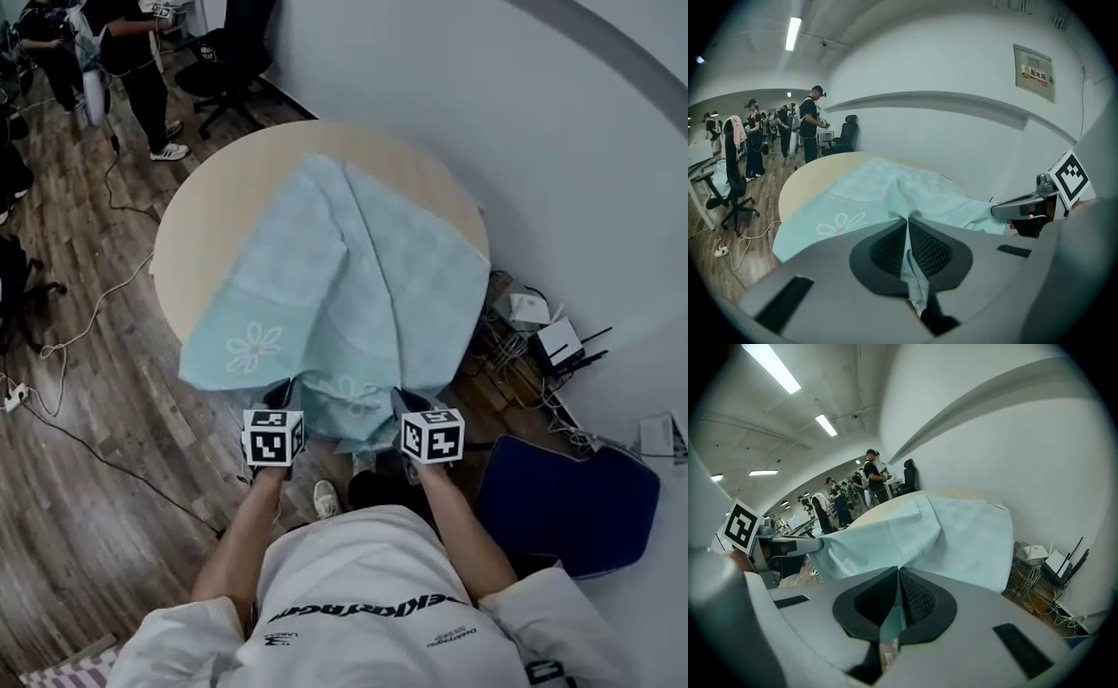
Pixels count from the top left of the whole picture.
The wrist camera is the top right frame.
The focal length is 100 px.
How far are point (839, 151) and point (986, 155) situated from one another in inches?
86.53

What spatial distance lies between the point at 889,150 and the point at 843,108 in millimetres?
1825

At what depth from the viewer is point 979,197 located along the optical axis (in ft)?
3.120

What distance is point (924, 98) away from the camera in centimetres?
104.8

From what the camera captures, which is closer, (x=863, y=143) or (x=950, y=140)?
(x=950, y=140)

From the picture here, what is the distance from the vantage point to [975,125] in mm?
831

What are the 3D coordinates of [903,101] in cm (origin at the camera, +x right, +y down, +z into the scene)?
(-0.5, -93.1, 119.9)

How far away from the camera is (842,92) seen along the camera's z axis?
68.70 inches

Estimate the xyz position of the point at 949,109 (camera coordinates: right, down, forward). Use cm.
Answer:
(49.0, -65.0, 93.2)

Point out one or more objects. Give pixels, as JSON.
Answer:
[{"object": "fabric", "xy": [913, 269]}, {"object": "tablecloth", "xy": [883, 196]}]

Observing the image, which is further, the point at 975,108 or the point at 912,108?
the point at 912,108

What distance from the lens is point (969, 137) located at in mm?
897

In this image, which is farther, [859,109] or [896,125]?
[859,109]

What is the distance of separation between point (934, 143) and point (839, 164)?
3.193 feet

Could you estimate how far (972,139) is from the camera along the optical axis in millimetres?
882

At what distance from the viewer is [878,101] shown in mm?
1420

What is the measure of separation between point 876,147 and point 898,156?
0.487 m

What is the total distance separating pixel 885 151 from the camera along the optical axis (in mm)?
1561
